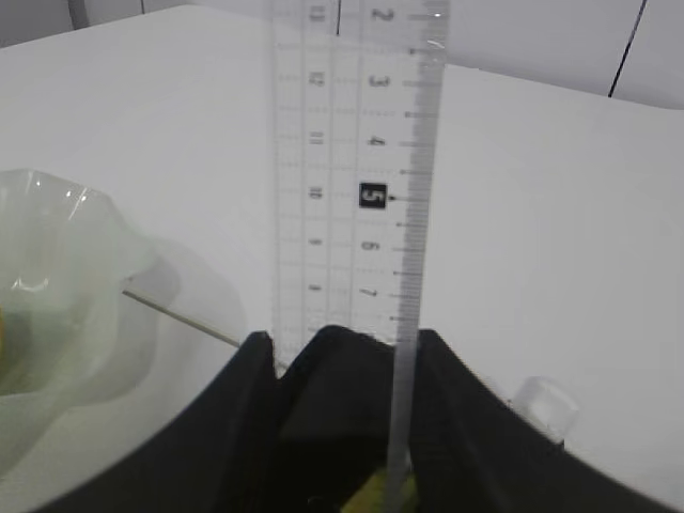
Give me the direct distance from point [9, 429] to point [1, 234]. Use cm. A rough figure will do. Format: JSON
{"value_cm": 14}
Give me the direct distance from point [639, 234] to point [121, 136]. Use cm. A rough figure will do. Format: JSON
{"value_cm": 45}
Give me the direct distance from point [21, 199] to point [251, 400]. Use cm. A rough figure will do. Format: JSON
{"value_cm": 29}
